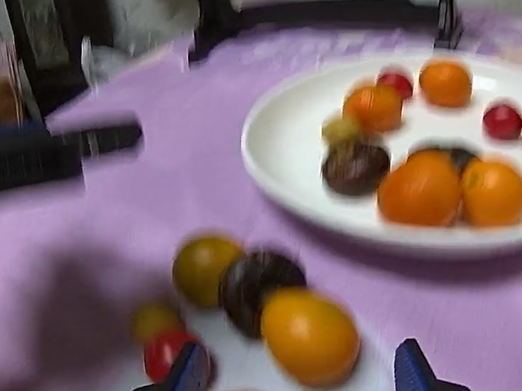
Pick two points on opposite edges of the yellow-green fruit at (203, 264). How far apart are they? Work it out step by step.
Actual size ≈ 3.5 cm
Edges: (188, 300), (217, 235)
Apparent size = √((217 − 188)² + (300 − 235)²) = 71 px
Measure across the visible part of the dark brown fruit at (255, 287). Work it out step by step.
Actual size ≈ 3.8 cm
Edges: (229, 318), (285, 255)
Apparent size = √((285 − 229)² + (318 − 255)²) = 84 px
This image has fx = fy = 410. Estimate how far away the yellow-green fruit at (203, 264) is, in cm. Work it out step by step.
Distance = focal length × actual size / apparent size = 410 × 3.5 / 71 = 20.2 cm
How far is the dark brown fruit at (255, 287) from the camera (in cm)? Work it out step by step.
Distance = focal length × actual size / apparent size = 410 × 3.8 / 84 = 18.5 cm
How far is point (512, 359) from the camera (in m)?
0.160
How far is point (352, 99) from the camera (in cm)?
28.5
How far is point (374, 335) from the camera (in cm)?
18.4
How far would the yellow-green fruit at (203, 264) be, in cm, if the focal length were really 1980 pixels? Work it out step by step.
Distance = focal length × actual size / apparent size = 1980 × 3.5 / 71 = 97.6 cm
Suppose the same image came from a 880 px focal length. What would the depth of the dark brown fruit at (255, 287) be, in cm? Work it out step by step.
Distance = focal length × actual size / apparent size = 880 × 3.8 / 84 = 39.8 cm
